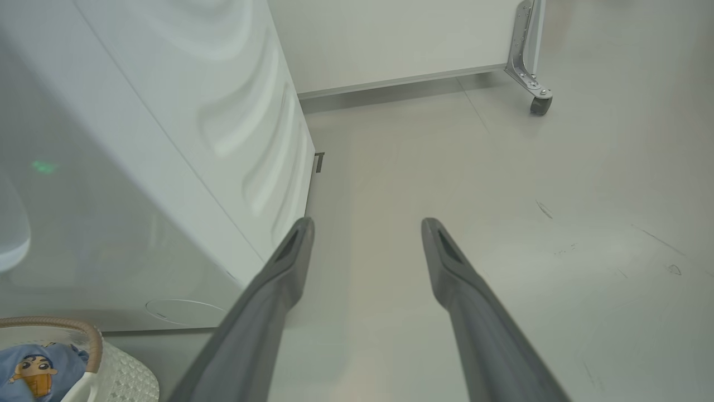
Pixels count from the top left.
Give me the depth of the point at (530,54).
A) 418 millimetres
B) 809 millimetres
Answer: B) 809 millimetres
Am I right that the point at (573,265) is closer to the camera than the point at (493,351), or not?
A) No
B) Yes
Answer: A) No
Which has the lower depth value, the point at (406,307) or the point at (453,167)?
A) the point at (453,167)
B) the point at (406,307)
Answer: B) the point at (406,307)
